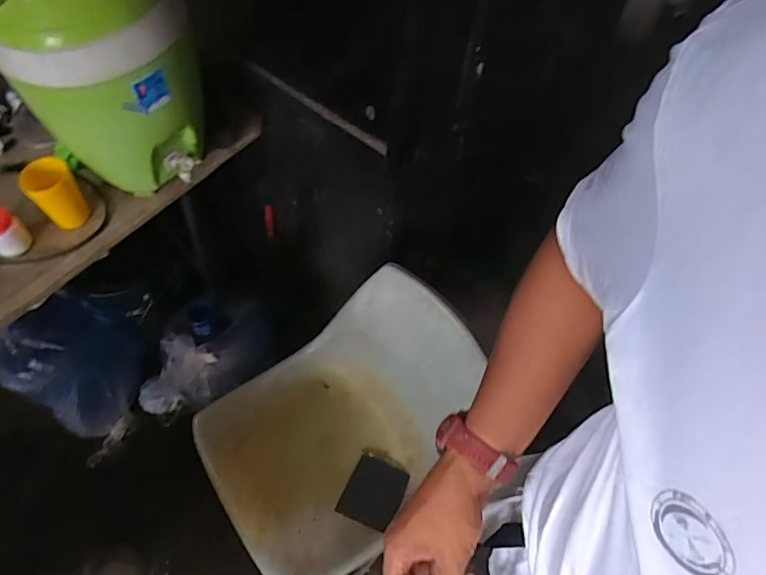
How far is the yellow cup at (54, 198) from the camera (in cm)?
88.6
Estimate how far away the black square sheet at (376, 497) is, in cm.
110.7
